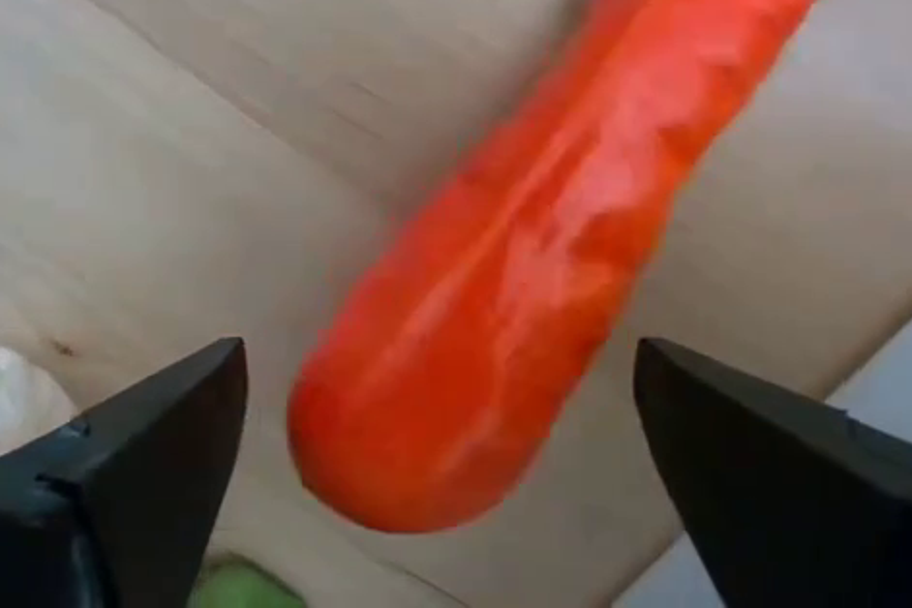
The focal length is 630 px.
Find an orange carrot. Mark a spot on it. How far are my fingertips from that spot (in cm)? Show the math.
Where the fingertips would meet: at (456, 368), depth ≈ 10.9 cm
Orange carrot: at (550, 241), depth ≈ 8.7 cm
Forward = object depth − fingertip depth = 8.7 − 10.9 = -2.2 cm
Right of the fingertips ≈ 1.1 cm
Down from the fingertips ≈ -2.1 cm
Total distance = √(forward² + right² + down²) = √((-2.2)² + 1.1² + (-2.1)²) = 3.2 cm
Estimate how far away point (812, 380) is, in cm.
12.8
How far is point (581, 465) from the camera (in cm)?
13.7
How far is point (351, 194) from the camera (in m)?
0.12
